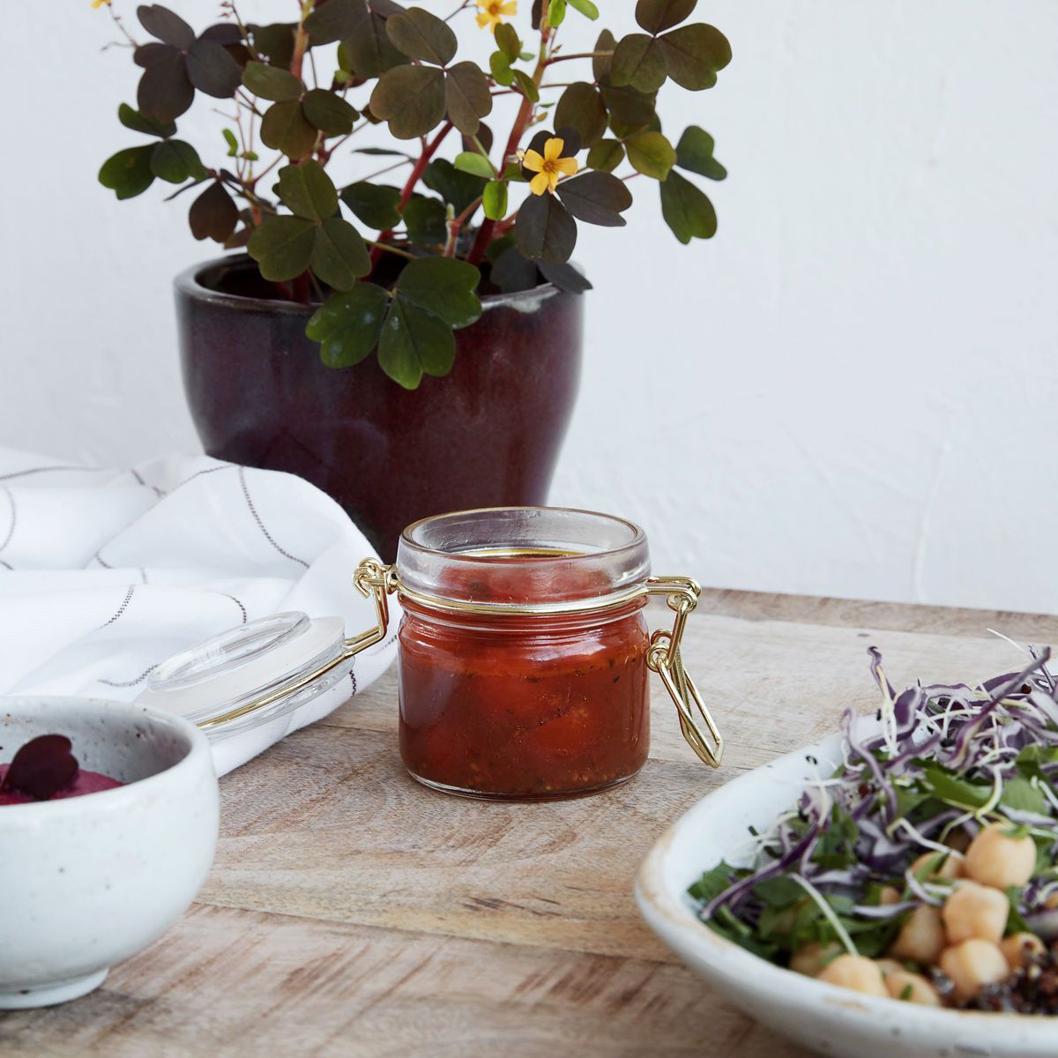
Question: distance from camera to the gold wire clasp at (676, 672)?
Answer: It's 58.4 cm away.

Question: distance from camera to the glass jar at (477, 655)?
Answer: It's 55.7 cm away.

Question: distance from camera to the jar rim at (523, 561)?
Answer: It's 56.1 cm away.

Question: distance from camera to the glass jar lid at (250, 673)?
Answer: It's 57.9 cm away.

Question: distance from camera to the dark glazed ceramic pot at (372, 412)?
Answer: It's 68.0 cm away.

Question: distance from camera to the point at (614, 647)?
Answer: It's 56.4 cm away.

